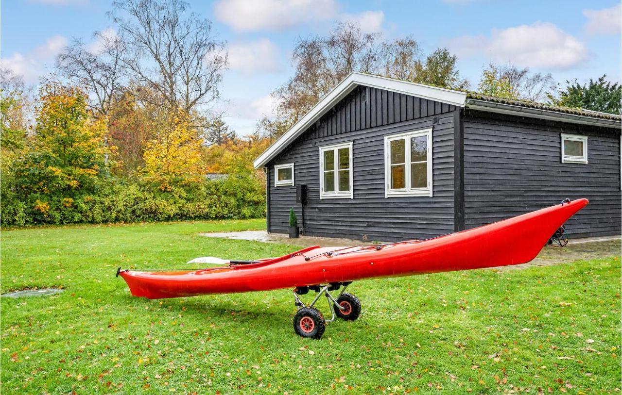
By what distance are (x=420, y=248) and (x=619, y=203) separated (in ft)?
35.9

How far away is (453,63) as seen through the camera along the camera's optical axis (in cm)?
2973

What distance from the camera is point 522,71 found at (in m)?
32.7

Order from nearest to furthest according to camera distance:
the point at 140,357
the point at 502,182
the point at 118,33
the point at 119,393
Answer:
the point at 119,393 < the point at 140,357 < the point at 502,182 < the point at 118,33

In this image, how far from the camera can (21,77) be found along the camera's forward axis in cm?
3056

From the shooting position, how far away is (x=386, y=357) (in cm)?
354

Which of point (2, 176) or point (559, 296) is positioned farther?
point (2, 176)

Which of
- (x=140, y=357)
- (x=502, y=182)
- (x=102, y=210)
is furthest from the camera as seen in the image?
(x=102, y=210)

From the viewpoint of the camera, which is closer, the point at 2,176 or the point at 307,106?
the point at 2,176

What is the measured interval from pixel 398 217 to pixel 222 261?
5.86 m

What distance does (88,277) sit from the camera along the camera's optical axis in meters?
6.87

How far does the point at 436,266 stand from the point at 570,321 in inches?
71.6

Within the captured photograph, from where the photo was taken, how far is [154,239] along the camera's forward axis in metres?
12.4

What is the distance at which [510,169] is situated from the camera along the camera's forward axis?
31.6 feet

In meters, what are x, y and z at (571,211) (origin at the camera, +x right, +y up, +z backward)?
(1.96, -0.10, -3.21)

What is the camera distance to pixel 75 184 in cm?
1853

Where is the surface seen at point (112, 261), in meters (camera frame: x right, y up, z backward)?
(-3.89, -1.27, -8.38)

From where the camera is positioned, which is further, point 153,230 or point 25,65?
point 25,65

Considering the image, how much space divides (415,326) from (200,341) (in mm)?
2113

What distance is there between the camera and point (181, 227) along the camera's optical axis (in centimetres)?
1788

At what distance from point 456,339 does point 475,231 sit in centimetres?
114

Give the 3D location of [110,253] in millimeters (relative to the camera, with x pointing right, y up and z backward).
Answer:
(-4478, -1251, -9500)

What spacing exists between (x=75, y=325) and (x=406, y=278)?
176 inches
